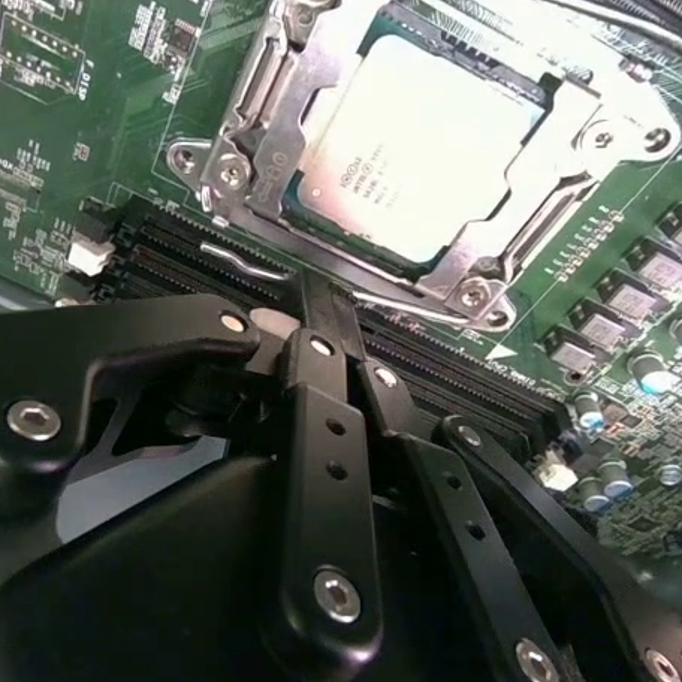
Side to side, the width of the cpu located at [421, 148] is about 4.5 cm.
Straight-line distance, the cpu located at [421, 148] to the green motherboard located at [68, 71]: 8.7 cm.
